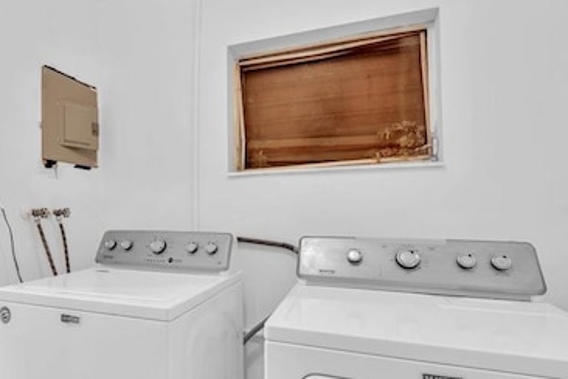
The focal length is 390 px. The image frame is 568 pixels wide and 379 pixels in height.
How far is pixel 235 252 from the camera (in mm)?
1886

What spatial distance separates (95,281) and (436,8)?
5.77 feet

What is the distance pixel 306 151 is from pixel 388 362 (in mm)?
1296

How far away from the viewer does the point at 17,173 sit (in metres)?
1.53

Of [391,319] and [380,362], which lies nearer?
[380,362]

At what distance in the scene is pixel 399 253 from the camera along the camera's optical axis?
143 cm

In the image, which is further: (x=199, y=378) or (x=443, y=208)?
(x=443, y=208)

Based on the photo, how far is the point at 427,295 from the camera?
1348 mm

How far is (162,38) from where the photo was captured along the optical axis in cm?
209

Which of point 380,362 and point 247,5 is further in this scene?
point 247,5

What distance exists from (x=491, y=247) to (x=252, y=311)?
995 millimetres

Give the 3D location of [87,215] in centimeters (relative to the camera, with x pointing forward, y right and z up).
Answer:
(197, -108, -14)

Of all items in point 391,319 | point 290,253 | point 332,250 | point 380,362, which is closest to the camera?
point 380,362

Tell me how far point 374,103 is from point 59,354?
1668 millimetres

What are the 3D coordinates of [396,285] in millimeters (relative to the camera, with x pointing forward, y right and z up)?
(1385, 359, -328)

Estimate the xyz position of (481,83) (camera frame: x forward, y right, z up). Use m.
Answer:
(1.76, 0.74, 0.40)

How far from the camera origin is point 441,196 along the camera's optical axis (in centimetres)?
174

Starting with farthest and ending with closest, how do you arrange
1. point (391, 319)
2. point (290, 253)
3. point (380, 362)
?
point (290, 253) → point (391, 319) → point (380, 362)

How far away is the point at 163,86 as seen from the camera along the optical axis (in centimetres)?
205

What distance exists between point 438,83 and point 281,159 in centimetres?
73

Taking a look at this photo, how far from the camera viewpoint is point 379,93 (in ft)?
6.47

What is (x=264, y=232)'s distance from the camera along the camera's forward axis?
73.5 inches

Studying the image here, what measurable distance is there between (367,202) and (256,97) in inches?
31.2
